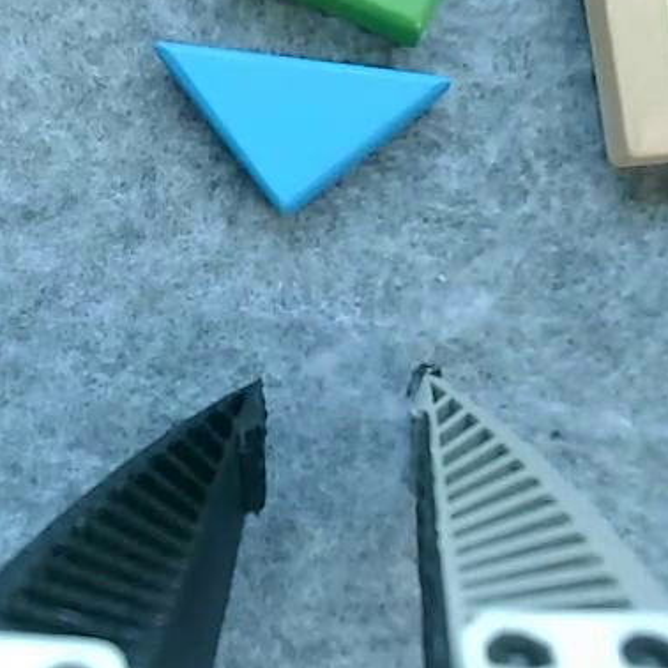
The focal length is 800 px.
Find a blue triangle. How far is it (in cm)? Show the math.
Location: (304, 110)
Edges: (284, 213), (303, 58)
Size in the image = √((303 − 284)² + (213 − 58)²) = 156 px
Physical size ≈ 2.4 cm
Depth = focal length × physical size ÷ size in the image = 800 × 2.4 ÷ 156 = 12.3 cm
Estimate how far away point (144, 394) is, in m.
0.126
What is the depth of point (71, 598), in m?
0.084
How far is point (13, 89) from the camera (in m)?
0.130
